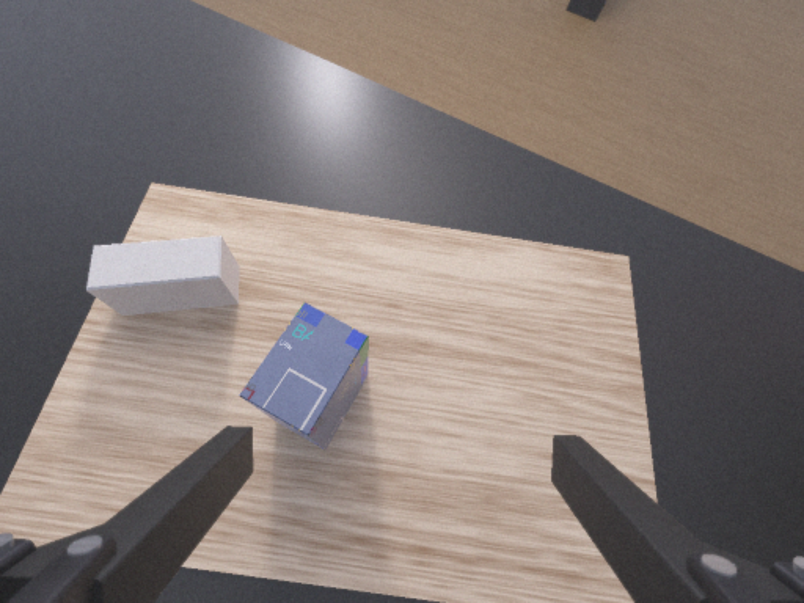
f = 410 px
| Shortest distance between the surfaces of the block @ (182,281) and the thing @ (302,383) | 79 mm |
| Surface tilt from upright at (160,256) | 90 degrees |
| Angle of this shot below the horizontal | 66 degrees |
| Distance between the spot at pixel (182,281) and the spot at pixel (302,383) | 137 mm |
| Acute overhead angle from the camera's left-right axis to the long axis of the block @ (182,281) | 9 degrees |
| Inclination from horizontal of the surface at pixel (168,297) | 90 degrees |
